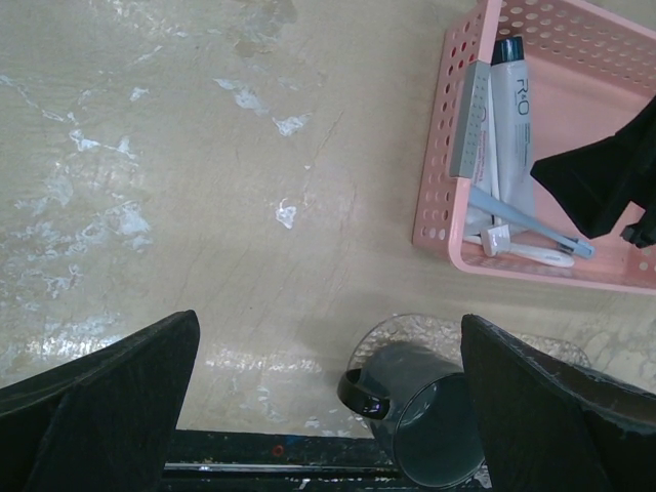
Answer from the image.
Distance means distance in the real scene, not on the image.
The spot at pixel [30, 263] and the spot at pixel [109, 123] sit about 11 centimetres from each other.
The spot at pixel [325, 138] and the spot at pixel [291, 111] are 3 centimetres apart.
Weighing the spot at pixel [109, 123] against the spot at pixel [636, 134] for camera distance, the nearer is the spot at pixel [636, 134].
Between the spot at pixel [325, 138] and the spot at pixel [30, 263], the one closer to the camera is the spot at pixel [30, 263].
